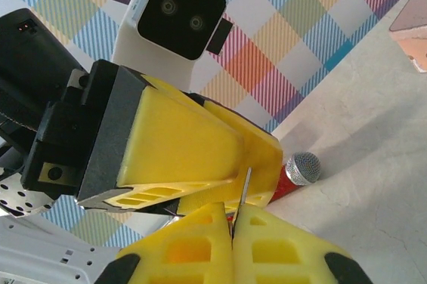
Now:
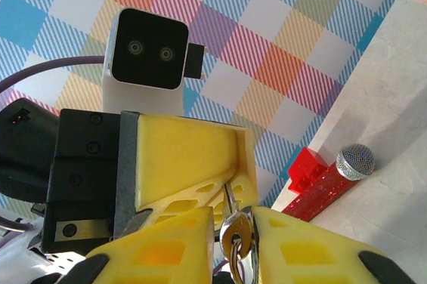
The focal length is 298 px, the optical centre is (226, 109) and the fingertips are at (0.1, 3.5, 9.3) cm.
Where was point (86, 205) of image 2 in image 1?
[73, 152]
